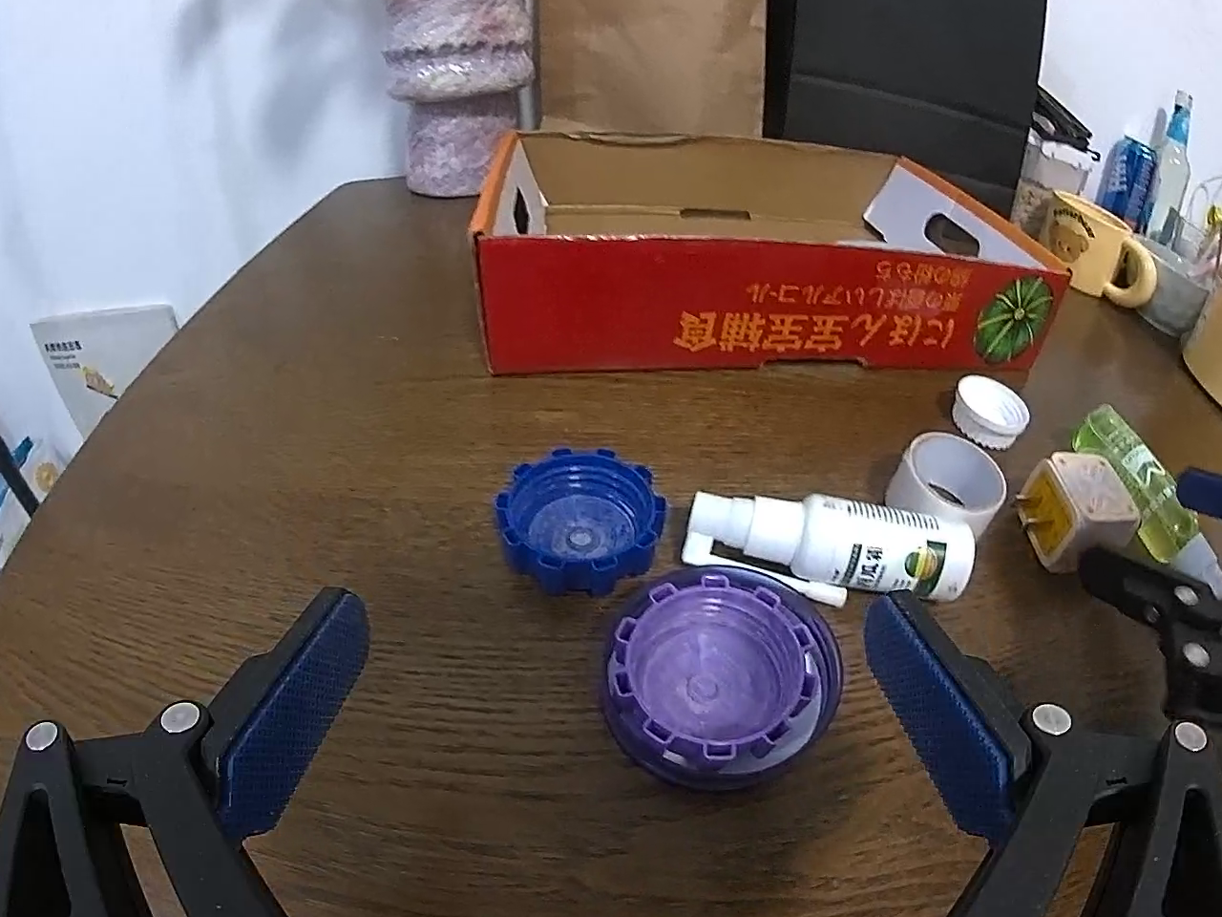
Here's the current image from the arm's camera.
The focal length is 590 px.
Query: A curtain drawn across the picture starting from the left side would cover which first, the vase or the purple lid near (720,689)?
A: the vase
B: the purple lid
Result: A
Query: Scanning the photo bottom row first and moving up, which gets encountered earlier, the white spray bottle near (830,545) or the vase?
A: the white spray bottle
B: the vase
Result: A
Query: Exchanging the purple lid near (720,689) with the vase, does the vase travel toward the image's left or right side?
A: left
B: right
Result: B
Query: To slide the blue lid near (581,522) toward the white spray bottle near (830,545), which way do I push it, right or left, from the camera's view?
A: left
B: right
Result: B
Query: A crop window starts centred on the image; to bring it closer to the white spray bottle near (830,545), should it slide right or left?
A: left
B: right
Result: B
